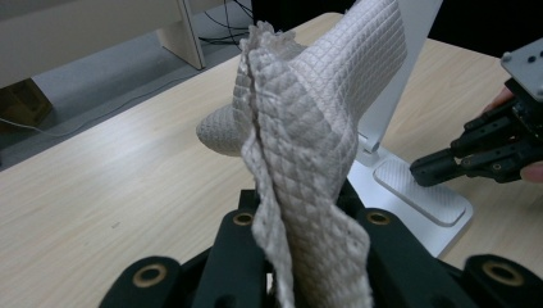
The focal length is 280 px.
Along the camera's viewing axis, the spot at pixel (236, 25) is 2.255 m out.
The extra depth of the spot at pixel (24, 149) over the spot at pixel (491, 121) is 1.202 m.
The depth at the spot at pixel (89, 221) is 0.318 m.
For the spot at pixel (496, 162) versus the spot at pixel (242, 267), the deeper object is the spot at pixel (496, 162).
The spot at pixel (21, 78) has a depth from the camera of 1.264 m.
Going straight from the spot at pixel (21, 78) to the spot at pixel (496, 162) covers 1.724 m.
